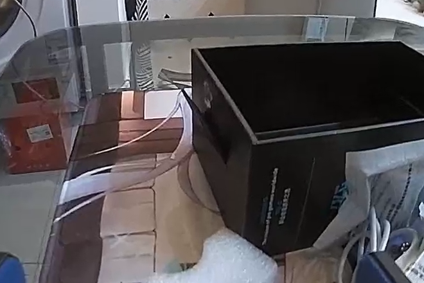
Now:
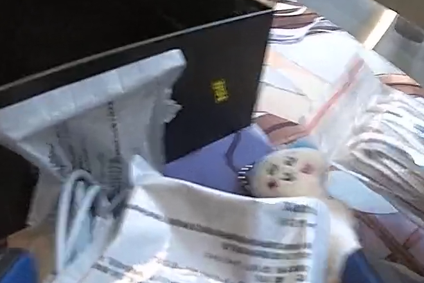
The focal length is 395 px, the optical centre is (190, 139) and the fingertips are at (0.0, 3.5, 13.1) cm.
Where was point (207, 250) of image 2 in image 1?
out of view
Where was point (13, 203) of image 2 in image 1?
[303, 227]
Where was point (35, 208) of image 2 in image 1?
[324, 234]
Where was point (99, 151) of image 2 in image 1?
[390, 197]
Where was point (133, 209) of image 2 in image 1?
out of view
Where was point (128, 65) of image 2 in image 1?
out of view
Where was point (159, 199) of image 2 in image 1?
out of view
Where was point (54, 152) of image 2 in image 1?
[370, 191]
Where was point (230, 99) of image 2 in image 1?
out of view
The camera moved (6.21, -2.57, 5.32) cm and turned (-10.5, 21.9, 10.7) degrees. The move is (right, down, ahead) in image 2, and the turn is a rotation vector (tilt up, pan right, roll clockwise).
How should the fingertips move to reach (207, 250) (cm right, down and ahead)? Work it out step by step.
In image 1: out of view, so can't triangulate
Depth by eye ≈ 11.0 cm
Right of the camera = (x − centre x) × depth / focal length = (207 − 190) × 11.0 / 395 = 0.5 cm
Down from the camera = (y − centre y) × depth / focal length = (250 − 139) × 11.0 / 395 = 3.1 cm
Offset = (right, down, depth) − fingertips = (0.5, 3.1, 11.0) − (0.0, 3.5, 13.1) = (0.5, -0.4, -2.1) cm
Would closing now pinch that exact spot? yes
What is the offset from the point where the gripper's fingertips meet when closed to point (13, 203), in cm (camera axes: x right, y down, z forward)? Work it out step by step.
In image 1: (303, 227)
Lens distortion: too large to triangulate
Depth by eye ≈ 15.4 cm
Right of the camera ≈ -7.5 cm
Down from the camera ≈ 2.7 cm
Offset = (right, down, depth) − fingertips = (-7.5, 2.7, 15.4) − (0.0, 3.5, 13.1) = (-7.5, -0.8, 2.3) cm
Would closing now pinch that exact spot? no
